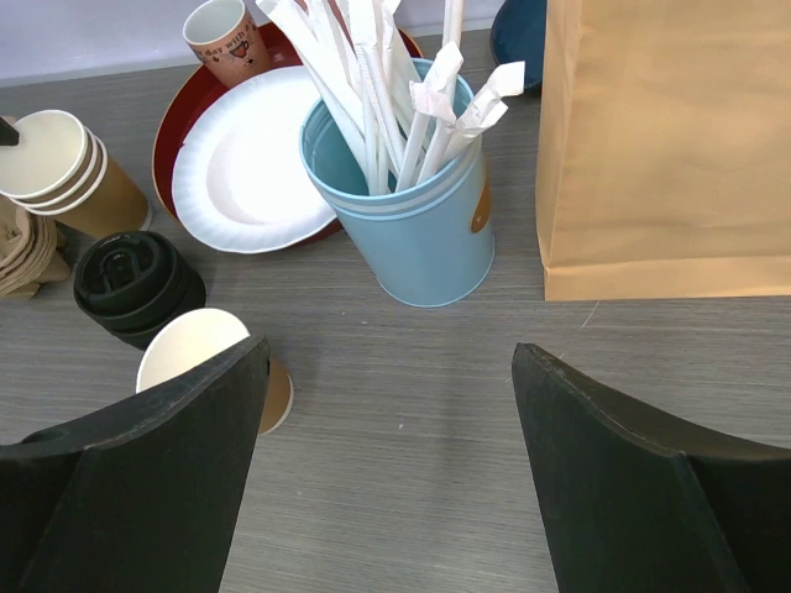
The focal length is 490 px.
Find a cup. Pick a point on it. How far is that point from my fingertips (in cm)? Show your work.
Where the fingertips would meet: at (388, 354), depth ≈ 14.9 cm
Cup: at (220, 33), depth ≈ 48.4 cm
Ahead = object depth - fingertip depth = 48.4 - 14.9 = 33.5 cm
Right of the fingertips ≈ -17.6 cm
Down from the fingertips ≈ -28.3 cm
Total distance = √(ahead² + right² + down²) = √(33.5² + (-17.6)² + (-28.3)²) = 47.3 cm
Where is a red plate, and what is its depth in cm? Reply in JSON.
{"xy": [202, 89], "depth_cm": 55.4}
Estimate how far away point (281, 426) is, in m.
0.386
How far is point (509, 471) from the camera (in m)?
0.334
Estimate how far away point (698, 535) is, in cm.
6.0
